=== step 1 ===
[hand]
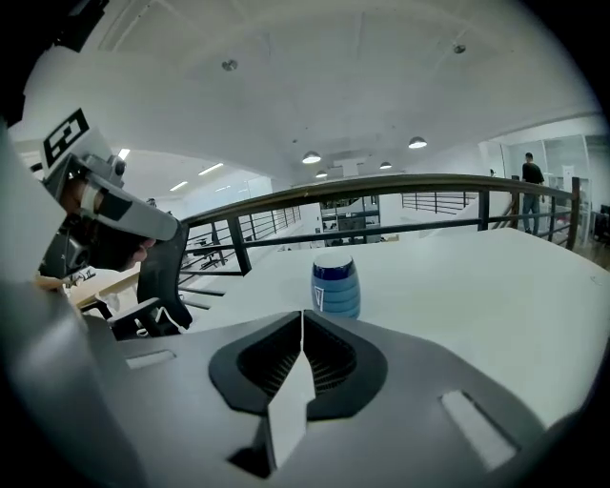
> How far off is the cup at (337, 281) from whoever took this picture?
about 18.0 cm
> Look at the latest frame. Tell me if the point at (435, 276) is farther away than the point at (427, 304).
yes
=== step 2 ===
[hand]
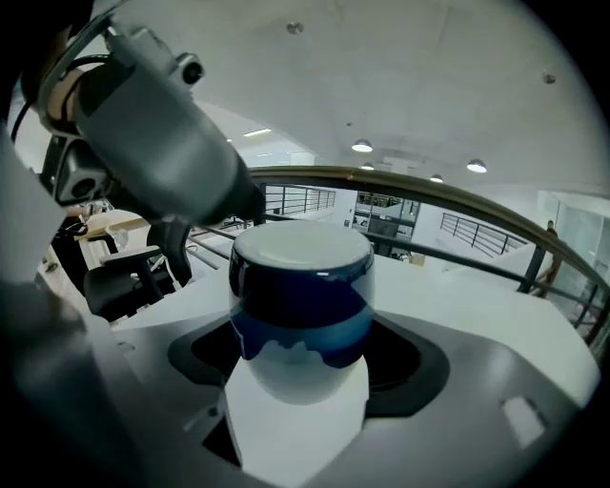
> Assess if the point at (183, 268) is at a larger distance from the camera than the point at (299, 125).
no
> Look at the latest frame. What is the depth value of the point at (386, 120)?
about 281.3 cm
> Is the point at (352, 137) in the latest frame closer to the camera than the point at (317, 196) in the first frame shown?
no
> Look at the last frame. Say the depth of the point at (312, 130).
about 326.6 cm
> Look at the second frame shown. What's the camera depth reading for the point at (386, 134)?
about 342.2 cm
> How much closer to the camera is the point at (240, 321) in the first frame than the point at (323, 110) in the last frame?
235.1 cm
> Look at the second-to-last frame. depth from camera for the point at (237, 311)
about 25.7 cm
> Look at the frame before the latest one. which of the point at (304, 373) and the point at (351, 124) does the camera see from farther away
the point at (351, 124)
